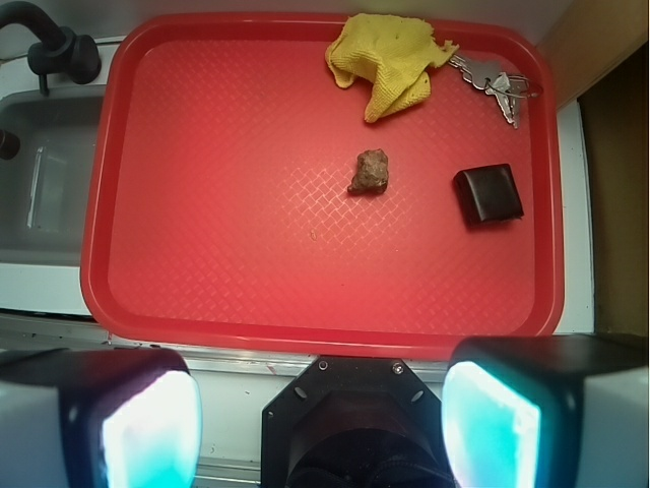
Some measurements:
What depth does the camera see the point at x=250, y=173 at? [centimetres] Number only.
30.5
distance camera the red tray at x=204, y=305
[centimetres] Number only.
29.3
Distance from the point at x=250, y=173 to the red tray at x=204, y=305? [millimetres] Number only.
125
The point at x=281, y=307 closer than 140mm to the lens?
No.
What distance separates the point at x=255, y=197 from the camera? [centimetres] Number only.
30.3
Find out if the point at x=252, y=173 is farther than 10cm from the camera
Yes.
